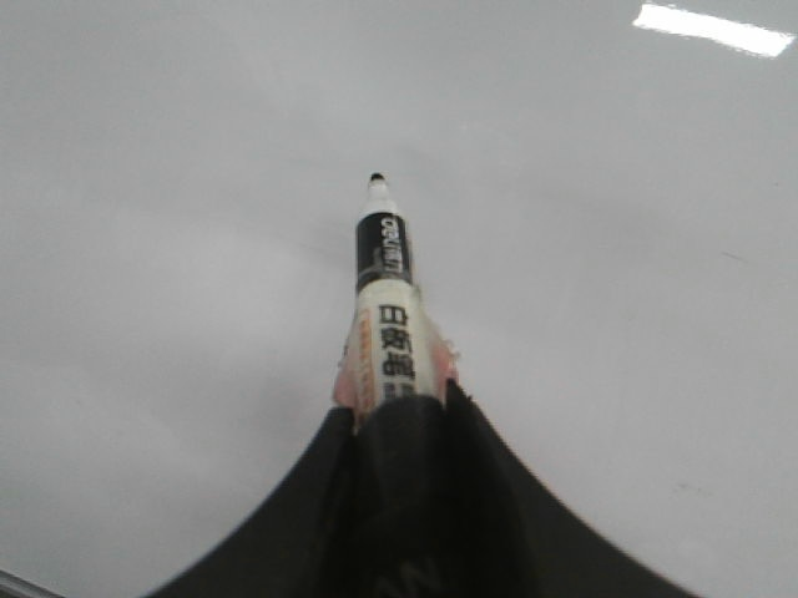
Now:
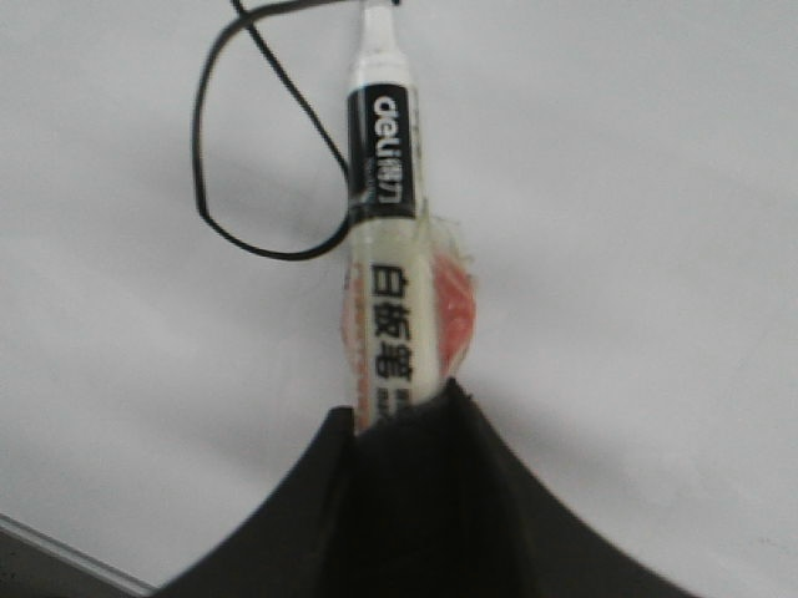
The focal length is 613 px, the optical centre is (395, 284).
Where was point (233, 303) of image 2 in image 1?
[263, 342]
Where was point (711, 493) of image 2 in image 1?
[633, 445]
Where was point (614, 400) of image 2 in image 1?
[548, 378]
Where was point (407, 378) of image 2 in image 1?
moved
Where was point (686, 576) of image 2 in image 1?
[634, 528]
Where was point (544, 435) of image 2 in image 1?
[504, 415]
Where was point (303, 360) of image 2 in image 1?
[318, 381]
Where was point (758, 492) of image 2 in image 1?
[666, 438]
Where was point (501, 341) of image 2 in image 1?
[463, 345]
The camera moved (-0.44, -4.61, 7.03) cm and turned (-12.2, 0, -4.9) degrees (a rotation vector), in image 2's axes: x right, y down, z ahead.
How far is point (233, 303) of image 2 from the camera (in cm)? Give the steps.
Same point in image 1: (263, 342)
Lens distortion: small
With the camera's turn undone = (263, 342) rotated by (12.2, 0, 4.9) degrees = (264, 200)
Parallax in y = 200 - 303 = -103 px
Pixels from centre = 200 - 284 = -84 px
Depth = (focal length * move down - pixels from centre * move ahead) / parallax = (613 * (-4.61) - (-84) * 7.03) / (-103) = (-2825.93 - (-590.52)) / (-103) = -2235.41 / (-103) = 21.7 cm
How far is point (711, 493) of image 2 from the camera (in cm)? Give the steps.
Same point in image 1: (633, 445)
Lens distortion: small
With the camera's turn undone = (633, 445) rotated by (12.2, 0, 4.9) degrees = (616, 330)
Parallax in y = 330 - 493 = -163 px
Pixels from centre = 330 - 284 = 46 px
Depth = (focal length * move down - pixels from centre * move ahead) / parallax = (613 * (-4.61) - 46 * 7.03) / (-163) = (-2825.93 - 323.38) / (-163) = -3149.31 / (-163) = 19.3 cm
